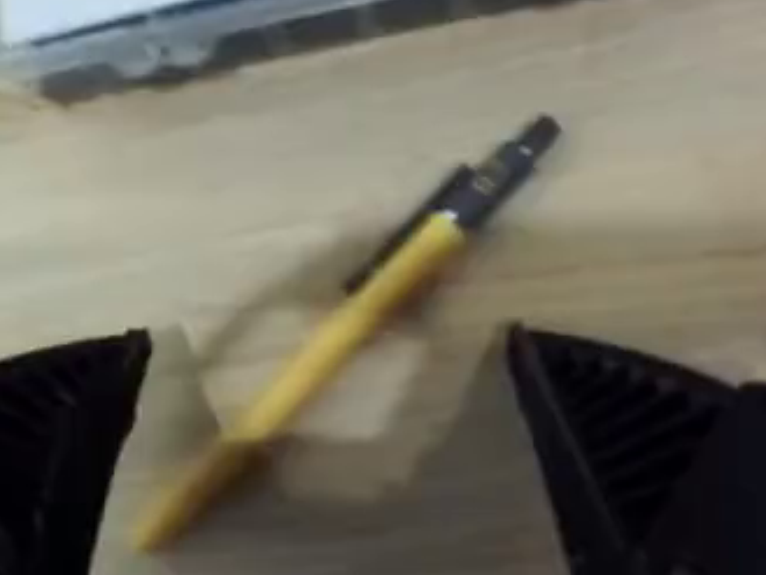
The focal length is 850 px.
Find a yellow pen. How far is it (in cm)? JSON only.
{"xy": [483, 185], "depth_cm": 20.7}
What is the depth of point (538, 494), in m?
0.203
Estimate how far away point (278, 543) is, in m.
0.214
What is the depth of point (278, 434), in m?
0.217
